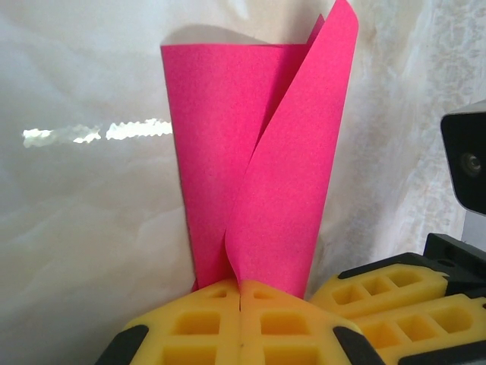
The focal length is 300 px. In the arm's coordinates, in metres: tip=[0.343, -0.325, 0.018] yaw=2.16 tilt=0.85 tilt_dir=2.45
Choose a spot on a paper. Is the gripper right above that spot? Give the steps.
Paper: at (258, 152)
Going straight down, the gripper lands at: (235, 291)
Offset right in the image ≈ 0.006 m
Offset up in the image ≈ 0.044 m
Image right, in the arm's axes = (cos(yaw), sin(yaw)) = (cos(2.16), sin(2.16)) = (-0.556, 0.831)
Image up, in the arm's axes = (-sin(yaw), cos(yaw)) = (-0.831, -0.556)
Move = offset right × image right + offset up × image up = 0.006 × (-0.556, 0.831) + 0.044 × (-0.831, -0.556) = (-0.040, -0.019) m
Goal = tip + move = (0.343, -0.325) + (-0.040, -0.019) = (0.303, -0.344) m
Length of the move = √((-0.040)² + (-0.019)²) = 0.044 m
Lined up (within 0.02 m)? 0.044 ≥ 0.02, so no
